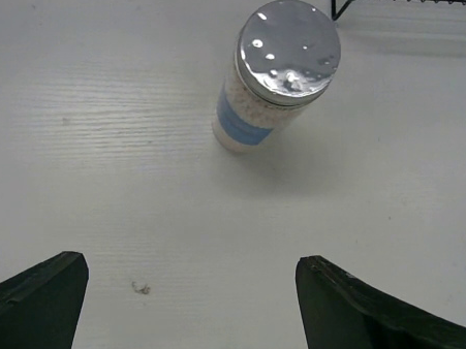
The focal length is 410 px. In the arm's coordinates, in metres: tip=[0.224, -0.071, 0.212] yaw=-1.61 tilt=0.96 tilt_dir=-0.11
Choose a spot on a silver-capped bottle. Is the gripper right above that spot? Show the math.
Silver-capped bottle: at (285, 62)
Spot straight below the gripper: (174, 252)
Gap right in the image ≈ 0.053 m
Gap up in the image ≈ 0.103 m
Image right, in the arm's axes = (cos(yaw), sin(yaw)) = (cos(-1.61), sin(-1.61)) = (-0.039, -0.999)
Image up, in the arm's axes = (-sin(yaw), cos(yaw)) = (0.999, -0.039)
Move = gap right × image right + gap up × image up = 0.053 × (-0.039, -0.999) + 0.103 × (0.999, -0.039) = (0.101, -0.057) m
Target = tip + move = (0.224, -0.071) + (0.101, -0.057) = (0.325, -0.128) m
Length of the move = √(0.101² + (-0.057)²) = 0.116 m
Lined up (within 0.02 m)? 0.116 ≥ 0.02, so no
